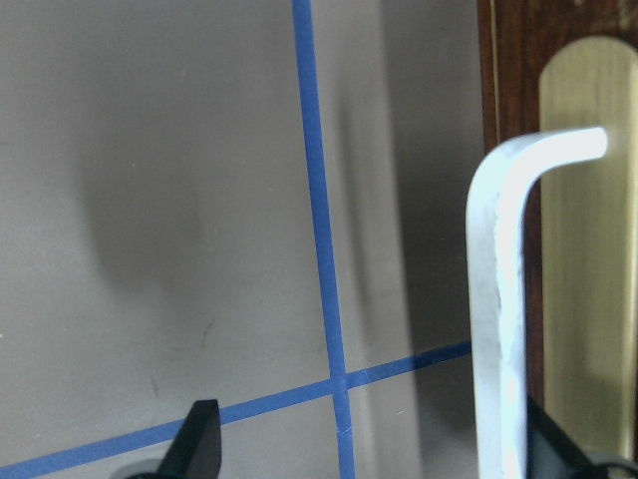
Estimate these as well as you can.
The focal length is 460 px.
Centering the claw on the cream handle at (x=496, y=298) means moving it 3.5 cm right and 4.6 cm up.
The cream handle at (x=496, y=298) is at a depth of 12.5 cm.
